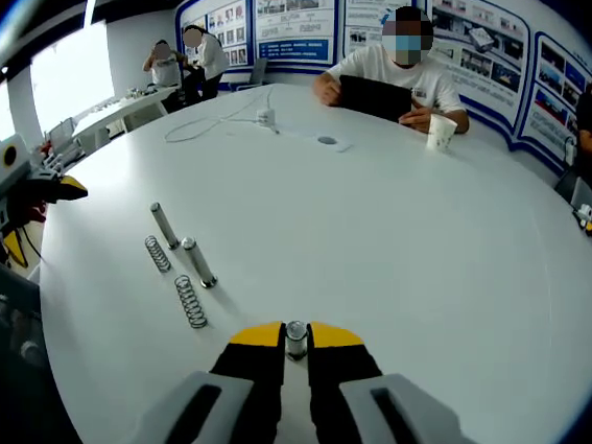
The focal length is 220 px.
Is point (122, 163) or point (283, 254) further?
point (122, 163)

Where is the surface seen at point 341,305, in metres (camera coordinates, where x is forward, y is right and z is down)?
(0.179, 0.040, 0.073)

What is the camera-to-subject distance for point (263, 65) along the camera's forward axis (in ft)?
6.982

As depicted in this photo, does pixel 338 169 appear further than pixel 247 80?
No

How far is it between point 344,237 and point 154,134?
2.080 ft

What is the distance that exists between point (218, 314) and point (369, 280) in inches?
5.57

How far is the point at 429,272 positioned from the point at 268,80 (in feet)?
9.606

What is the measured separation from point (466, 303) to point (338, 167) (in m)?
0.273

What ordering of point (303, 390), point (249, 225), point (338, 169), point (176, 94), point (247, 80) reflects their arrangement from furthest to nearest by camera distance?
1. point (247, 80)
2. point (176, 94)
3. point (338, 169)
4. point (249, 225)
5. point (303, 390)

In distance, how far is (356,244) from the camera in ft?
0.753

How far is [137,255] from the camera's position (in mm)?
212

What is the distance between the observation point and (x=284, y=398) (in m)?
0.122

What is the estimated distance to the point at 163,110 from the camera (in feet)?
5.587

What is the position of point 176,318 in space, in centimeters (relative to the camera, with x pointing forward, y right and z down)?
(16.4, -10.8, 8.7)

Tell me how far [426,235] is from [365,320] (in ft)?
0.462

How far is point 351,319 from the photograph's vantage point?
17.0cm

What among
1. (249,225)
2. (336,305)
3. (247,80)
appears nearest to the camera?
(336,305)

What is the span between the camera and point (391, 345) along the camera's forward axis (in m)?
0.149

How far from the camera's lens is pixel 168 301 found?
0.575 ft

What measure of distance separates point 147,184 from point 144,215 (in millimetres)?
96

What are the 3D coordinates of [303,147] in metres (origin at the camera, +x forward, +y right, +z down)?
(0.404, 0.014, -0.142)

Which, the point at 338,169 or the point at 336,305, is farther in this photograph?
the point at 338,169

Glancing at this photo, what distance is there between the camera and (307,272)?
0.206 meters
